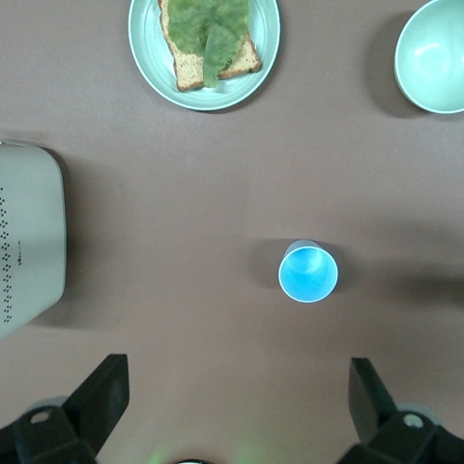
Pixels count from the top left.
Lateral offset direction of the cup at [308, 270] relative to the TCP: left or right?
right
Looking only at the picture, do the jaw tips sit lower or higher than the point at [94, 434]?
higher
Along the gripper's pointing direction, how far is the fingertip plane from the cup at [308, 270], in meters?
0.402
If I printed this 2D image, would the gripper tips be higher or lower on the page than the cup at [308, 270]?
lower
